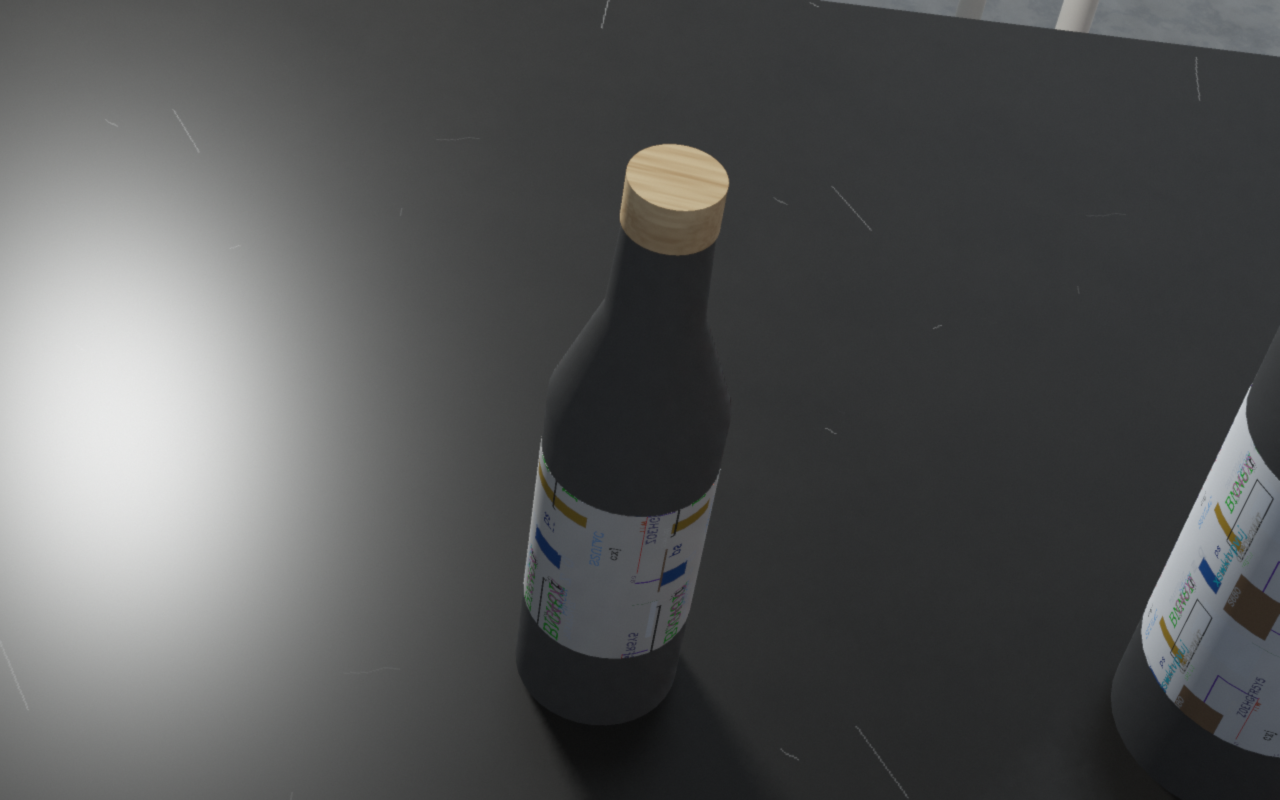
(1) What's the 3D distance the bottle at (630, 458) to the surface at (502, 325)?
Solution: 25.0 cm
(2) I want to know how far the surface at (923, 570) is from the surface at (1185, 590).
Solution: 12.8 cm
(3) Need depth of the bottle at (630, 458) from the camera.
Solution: 63.1 cm
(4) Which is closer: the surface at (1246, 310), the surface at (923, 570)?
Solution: the surface at (923, 570)
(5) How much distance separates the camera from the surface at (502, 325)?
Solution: 86.9 cm
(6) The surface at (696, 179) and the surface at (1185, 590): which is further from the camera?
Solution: the surface at (1185, 590)
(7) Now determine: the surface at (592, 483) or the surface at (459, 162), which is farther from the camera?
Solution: the surface at (459, 162)
